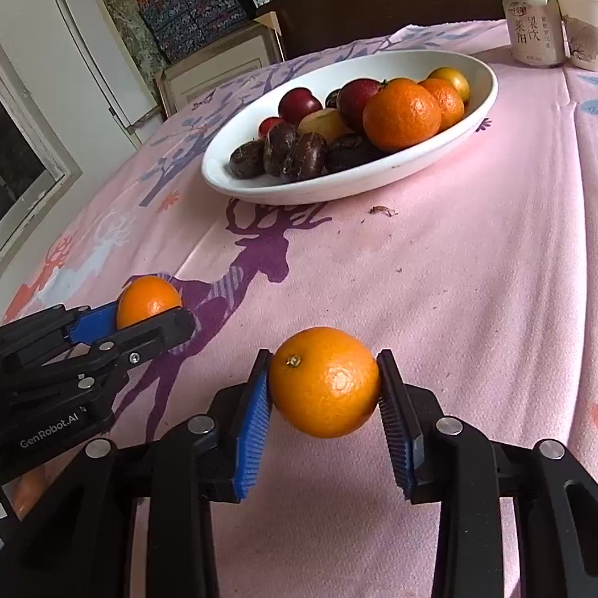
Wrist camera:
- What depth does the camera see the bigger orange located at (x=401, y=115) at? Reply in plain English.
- The depth is 6.6 in.
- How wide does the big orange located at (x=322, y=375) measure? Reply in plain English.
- Roughly 1.4 in.
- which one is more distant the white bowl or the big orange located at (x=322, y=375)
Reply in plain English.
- The white bowl lies farther out.
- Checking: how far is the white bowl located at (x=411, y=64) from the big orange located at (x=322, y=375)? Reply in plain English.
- About 13.2 in.
